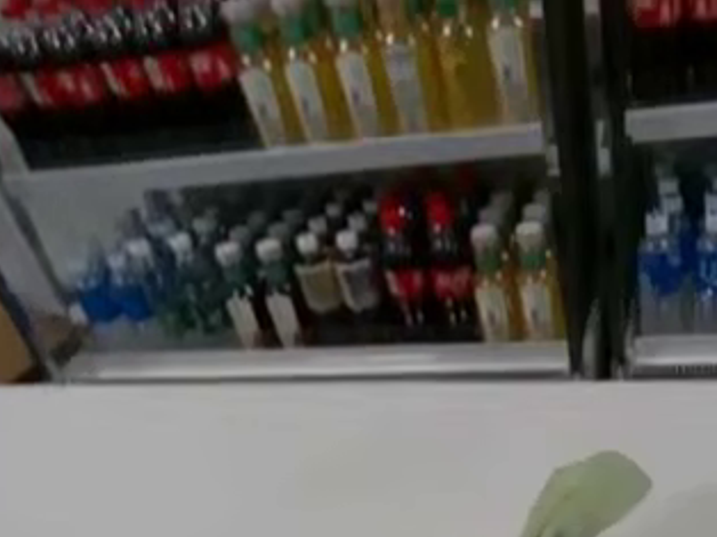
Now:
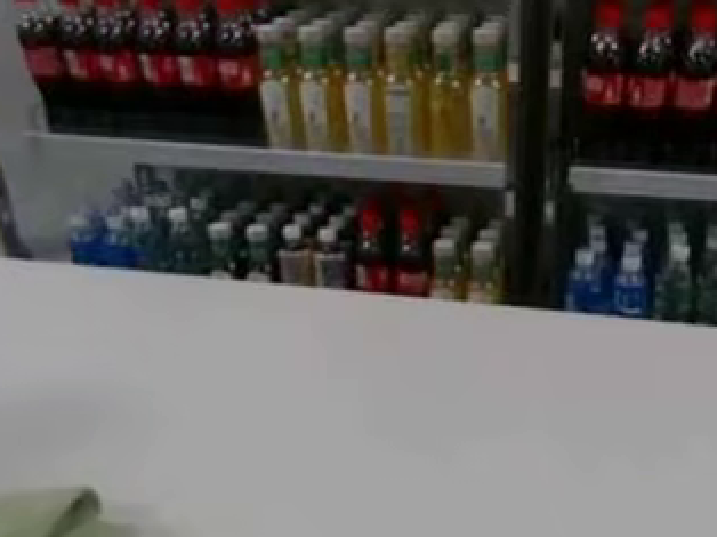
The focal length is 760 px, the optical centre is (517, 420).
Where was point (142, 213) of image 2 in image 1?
[143, 247]
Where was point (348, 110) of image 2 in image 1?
[345, 88]
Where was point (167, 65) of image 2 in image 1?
[133, 72]
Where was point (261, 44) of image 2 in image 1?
[232, 26]
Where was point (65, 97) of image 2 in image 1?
[36, 129]
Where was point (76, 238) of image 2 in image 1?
[81, 286]
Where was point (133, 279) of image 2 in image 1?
[14, 405]
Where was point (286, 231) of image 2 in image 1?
[301, 243]
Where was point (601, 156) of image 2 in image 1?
[665, 92]
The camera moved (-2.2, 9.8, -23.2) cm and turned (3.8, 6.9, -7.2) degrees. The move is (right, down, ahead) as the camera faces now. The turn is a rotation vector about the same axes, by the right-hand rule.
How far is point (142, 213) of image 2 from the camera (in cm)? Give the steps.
In image 1: (143, 247)
Lens distortion: small
Without the rotation = (143, 247) rotated by (-3.8, -6.9, 7.2) degrees = (52, 236)
Shift in x = 52 - 142 = -90 px
Pixels from centre = 52 - 517 = -465 px
Depth = (focal length · move right - pixels from centre · move ahead) / shift = (760 · (-2.2) - (-465) · (-23.2)) / (-90) = (-1672 - 10788) / (-90) = -12460 / (-90) = 138.4 cm
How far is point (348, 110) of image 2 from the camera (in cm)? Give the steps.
In image 1: (345, 88)
Lens distortion: small
Without the rotation = (345, 88) rotated by (-3.8, -6.9, 7.2) degrees = (293, 112)
Shift in x = 293 - 348 = -55 px
Pixels from centre = 293 - 517 = -224 px
Depth = (focal length · move right - pixels from centre · move ahead) / shift = (760 · (-2.2) - (-224) · (-23.2)) / (-55) = (-1672 - 5196.8) / (-55) = -6868.8 / (-55) = 124.9 cm
